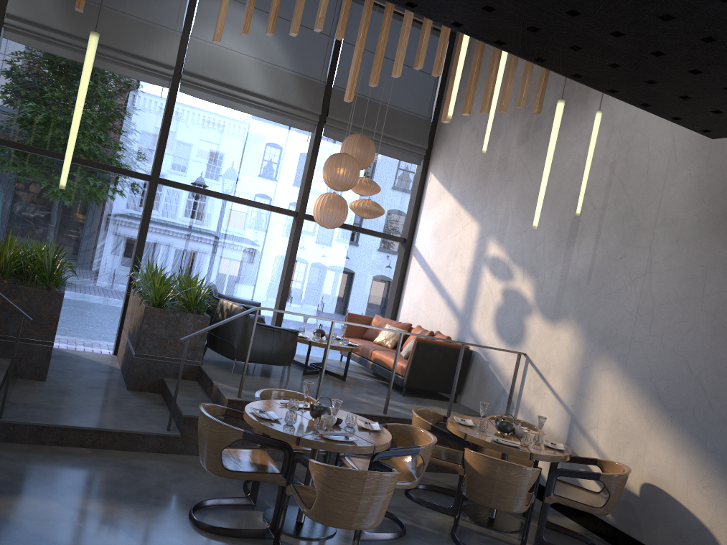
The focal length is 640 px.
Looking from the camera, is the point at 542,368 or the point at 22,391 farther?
the point at 542,368

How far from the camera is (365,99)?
31.0ft

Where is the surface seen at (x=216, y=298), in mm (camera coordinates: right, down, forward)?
(-1848, 329, 7994)

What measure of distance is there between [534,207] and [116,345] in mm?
5561

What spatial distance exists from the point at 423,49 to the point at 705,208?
125 inches

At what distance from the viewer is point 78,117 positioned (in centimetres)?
405

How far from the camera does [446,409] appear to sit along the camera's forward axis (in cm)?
745

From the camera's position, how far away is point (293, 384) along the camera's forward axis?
700cm

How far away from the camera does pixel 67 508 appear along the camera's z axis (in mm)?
4102

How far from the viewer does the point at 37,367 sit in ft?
20.6

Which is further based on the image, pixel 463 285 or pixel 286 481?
pixel 463 285

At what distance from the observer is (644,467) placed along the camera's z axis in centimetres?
548

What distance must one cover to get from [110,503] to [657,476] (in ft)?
14.2

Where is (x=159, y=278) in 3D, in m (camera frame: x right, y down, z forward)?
(-2.31, 0.07, 7.21)

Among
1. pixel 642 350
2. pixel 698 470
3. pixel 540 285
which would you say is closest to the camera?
pixel 698 470

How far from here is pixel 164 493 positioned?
466 cm

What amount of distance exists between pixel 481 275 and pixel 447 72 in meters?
3.66

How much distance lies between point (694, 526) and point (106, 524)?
14.2ft

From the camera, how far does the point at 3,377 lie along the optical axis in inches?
216

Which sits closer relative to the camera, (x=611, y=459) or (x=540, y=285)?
(x=611, y=459)

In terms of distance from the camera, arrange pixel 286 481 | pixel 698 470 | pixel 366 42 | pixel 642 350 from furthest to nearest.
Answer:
pixel 366 42
pixel 642 350
pixel 698 470
pixel 286 481

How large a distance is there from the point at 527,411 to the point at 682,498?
198 cm

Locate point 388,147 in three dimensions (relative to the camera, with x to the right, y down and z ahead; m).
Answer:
(0.38, -1.90, 9.68)
